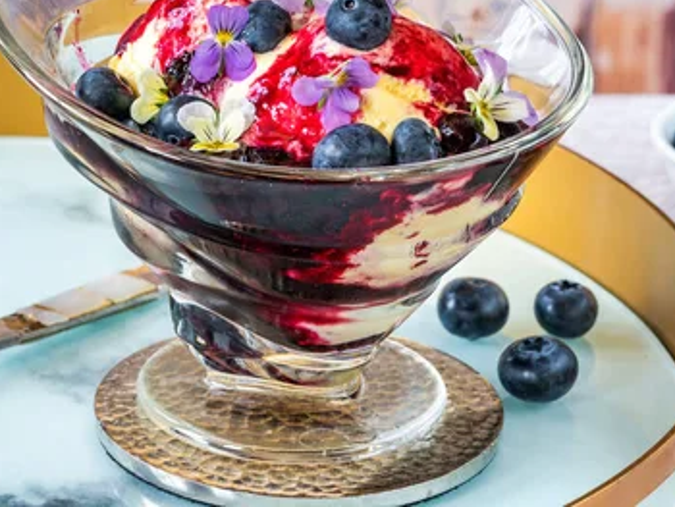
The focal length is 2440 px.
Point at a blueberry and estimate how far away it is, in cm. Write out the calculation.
Position in the image: (539, 369)
Edges: (498, 369), (579, 369)
Apparent size = 579 - 498 = 81 px
Real size ≈ 1.6 cm
Depth = focal length · real size / apparent size = 2440 · 1.6 / 81 = 48.2 cm
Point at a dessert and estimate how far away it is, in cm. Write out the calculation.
Position in the image: (301, 64)
Edges: (120, 37), (529, 103)
Apparent size = √((529 - 120)² + (103 - 37)²) = 414 px
Real size ≈ 7.8 cm
Depth = focal length · real size / apparent size = 2440 · 7.8 / 414 = 46.0 cm
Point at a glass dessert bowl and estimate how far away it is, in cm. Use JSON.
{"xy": [259, 218], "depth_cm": 42.0}
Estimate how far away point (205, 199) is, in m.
0.421
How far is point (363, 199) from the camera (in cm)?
41.5
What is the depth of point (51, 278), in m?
0.525
